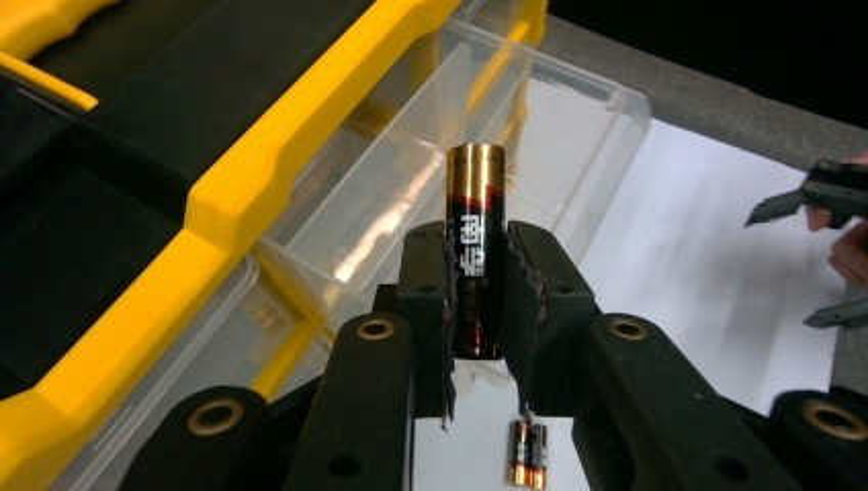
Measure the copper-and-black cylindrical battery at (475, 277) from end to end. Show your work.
Physical span ≈ 4.9 cm
Edge pixels: (475, 144), (475, 359)
Apparent span = 359 − 144 = 215 px
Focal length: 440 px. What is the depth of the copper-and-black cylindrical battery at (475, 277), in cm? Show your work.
Distance from the camera = focal length × physical span / apparent span = 440 × 4.9 / 215 = 10.0 cm
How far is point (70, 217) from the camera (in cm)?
12.9
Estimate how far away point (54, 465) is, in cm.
10.1
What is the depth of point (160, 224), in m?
0.127
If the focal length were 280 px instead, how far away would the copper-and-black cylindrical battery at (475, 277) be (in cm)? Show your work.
Distance from the camera = focal length × physical span / apparent span = 280 × 4.9 / 215 = 6.4 cm
